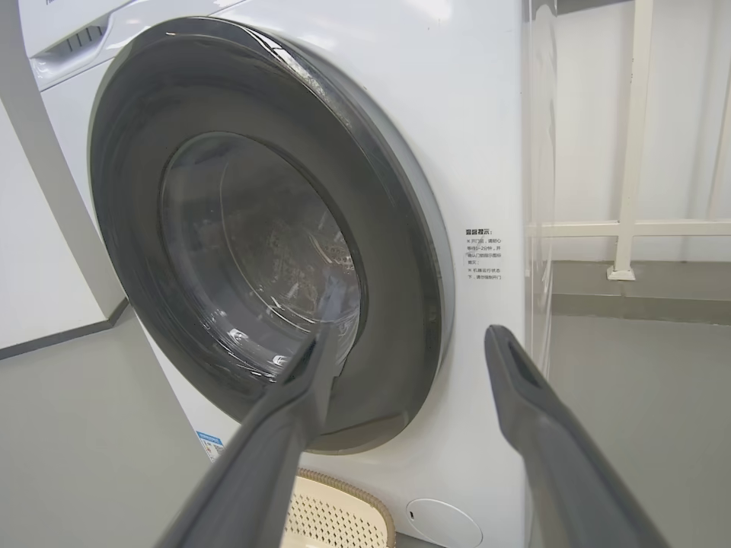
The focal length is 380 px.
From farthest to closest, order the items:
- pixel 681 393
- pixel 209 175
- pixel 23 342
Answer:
pixel 23 342 → pixel 681 393 → pixel 209 175

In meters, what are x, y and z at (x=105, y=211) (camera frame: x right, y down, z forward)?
(-0.300, -0.073, 0.451)

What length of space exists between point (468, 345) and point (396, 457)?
201mm

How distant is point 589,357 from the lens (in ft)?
2.722

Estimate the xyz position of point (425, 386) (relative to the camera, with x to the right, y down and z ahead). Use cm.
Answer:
(5.3, 10.0, 32.7)

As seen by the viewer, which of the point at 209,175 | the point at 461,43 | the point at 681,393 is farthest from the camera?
the point at 681,393

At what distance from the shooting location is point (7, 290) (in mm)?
1362

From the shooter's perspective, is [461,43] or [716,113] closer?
[461,43]

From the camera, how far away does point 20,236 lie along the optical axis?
4.321 ft

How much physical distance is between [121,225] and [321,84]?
341 mm

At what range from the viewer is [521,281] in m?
0.294

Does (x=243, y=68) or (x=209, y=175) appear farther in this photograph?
(x=209, y=175)

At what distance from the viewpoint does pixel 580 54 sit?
0.817 m

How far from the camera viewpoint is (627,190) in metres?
0.867

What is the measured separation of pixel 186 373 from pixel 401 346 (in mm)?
351

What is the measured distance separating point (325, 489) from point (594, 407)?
0.537 meters

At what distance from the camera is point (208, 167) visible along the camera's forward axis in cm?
44.6

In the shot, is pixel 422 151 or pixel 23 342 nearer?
pixel 422 151

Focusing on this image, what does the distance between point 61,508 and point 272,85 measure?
898 mm

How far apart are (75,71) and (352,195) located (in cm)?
37.3

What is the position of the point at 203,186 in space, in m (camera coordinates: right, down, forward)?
(-0.193, -0.104, 0.464)

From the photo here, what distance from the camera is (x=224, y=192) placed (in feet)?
1.560

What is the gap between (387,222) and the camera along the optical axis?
27.1 cm
